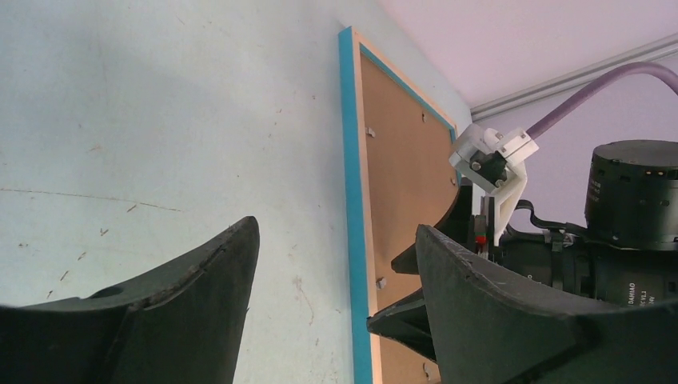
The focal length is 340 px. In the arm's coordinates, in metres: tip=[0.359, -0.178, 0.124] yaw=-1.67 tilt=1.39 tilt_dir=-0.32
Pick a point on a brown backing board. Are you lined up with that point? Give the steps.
Brown backing board: pixel (410, 172)
Going straight down, the gripper lands at: (194, 267)
Error right in the picture ≈ 0.285 m
Error up in the picture ≈ 0.174 m
Picture right, in the arm's axes = (cos(yaw), sin(yaw)) = (cos(-1.67), sin(-1.67)) = (-0.099, -0.995)
Picture up, in the arm's axes = (-sin(yaw), cos(yaw)) = (0.995, -0.099)
Move = error right × picture right + error up × picture up = 0.285 × (-0.099, -0.995) + 0.174 × (0.995, -0.099) = (0.145, -0.301) m
Goal = tip + move = (0.359, -0.178) + (0.145, -0.301) = (0.504, -0.479) m
Length of the move = √(0.145² + (-0.301)²) = 0.334 m
Lined up (within 0.02 m)? 0.334 ≥ 0.02, so no
